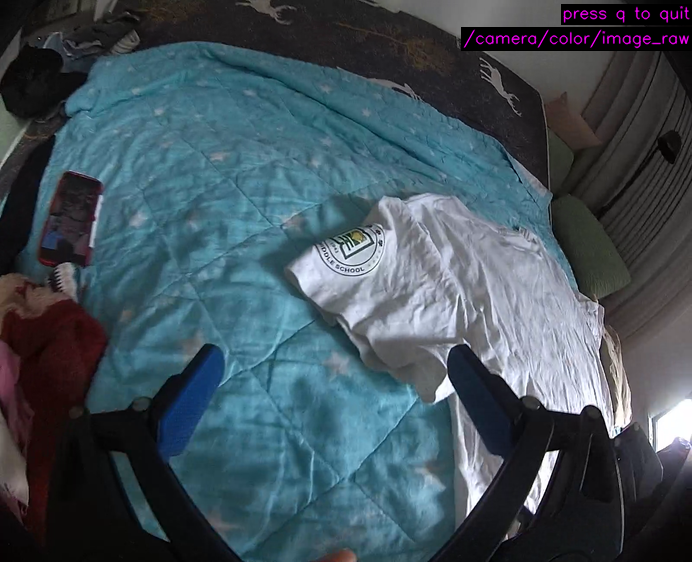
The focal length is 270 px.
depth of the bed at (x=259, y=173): 279 mm
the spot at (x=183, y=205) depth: 242 mm
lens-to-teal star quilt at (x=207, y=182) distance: 264 mm
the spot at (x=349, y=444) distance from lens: 143 mm
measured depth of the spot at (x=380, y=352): 177 mm
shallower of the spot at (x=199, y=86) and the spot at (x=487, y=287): the spot at (x=487, y=287)
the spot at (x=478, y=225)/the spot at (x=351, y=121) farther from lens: the spot at (x=351, y=121)
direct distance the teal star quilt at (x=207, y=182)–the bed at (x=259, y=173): 61 mm
